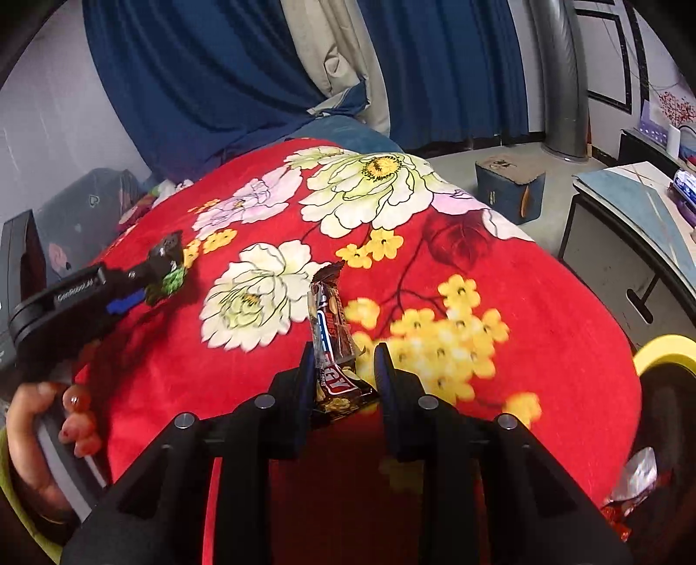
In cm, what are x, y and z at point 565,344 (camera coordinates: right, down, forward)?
(10.7, 2.9, 9.5)

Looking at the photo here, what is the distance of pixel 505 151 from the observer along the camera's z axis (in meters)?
1.55

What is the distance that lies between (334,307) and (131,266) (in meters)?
0.37

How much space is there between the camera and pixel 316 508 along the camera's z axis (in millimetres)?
77

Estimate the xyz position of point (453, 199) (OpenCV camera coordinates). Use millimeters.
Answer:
(81, -65, 183)

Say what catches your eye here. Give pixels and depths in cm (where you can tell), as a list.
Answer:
- low table (630,204)
- packet (168,254): 19.0 cm
- brown chocolate-bar wrapper (329,304): 12.3 cm
- blue box (508,187): 88.9 cm
- yellow-rimmed black bin (660,347)

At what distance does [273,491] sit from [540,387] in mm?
123

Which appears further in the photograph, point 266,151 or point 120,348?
point 266,151

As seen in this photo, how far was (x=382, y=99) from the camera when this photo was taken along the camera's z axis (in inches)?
53.12

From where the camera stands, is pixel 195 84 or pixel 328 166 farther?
pixel 195 84

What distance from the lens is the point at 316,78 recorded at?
113.2 cm

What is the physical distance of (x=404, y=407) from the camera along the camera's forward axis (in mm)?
76

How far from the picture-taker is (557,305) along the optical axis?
0.11 metres

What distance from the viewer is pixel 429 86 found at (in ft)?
4.20

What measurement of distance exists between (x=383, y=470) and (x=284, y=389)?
0.05m

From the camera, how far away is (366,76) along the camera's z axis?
3.697 ft

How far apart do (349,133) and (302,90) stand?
0.72 metres

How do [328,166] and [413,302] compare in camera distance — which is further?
[328,166]
